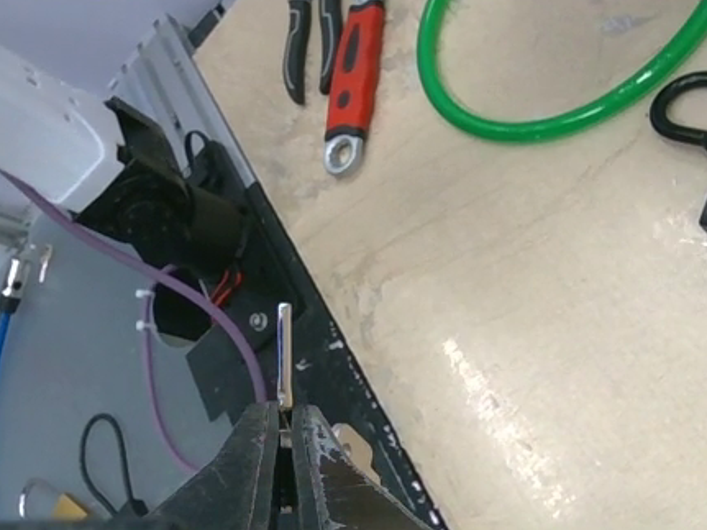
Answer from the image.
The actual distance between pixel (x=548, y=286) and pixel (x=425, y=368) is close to 3 inches.
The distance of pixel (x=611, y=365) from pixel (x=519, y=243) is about 4 inches.
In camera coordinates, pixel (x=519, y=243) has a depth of 17 inches.
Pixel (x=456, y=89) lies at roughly 19 inches from the camera.
